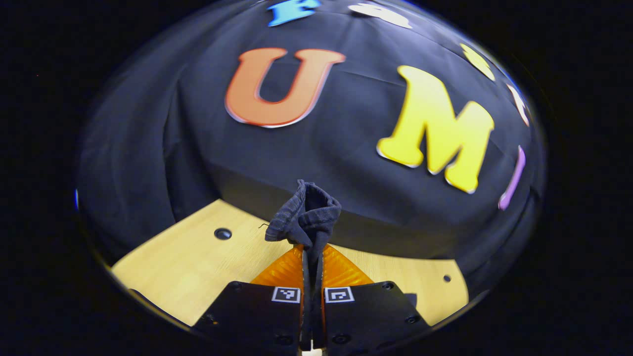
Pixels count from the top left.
the surface at (269, 169) to the surface at (225, 174) dist:
0.177 m
estimated depth of the surface at (225, 174):
0.472 m
dist the surface at (213, 213) to the surface at (416, 252):
0.761 m
Distance (the surface at (400, 175), the surface at (184, 227)):
0.664 m
closest to lens, the surface at (400, 175) or the surface at (416, 252):
the surface at (400, 175)
camera-to-surface at (184, 227) distance:
0.364 m
the surface at (269, 169) camera depth:
0.430 m
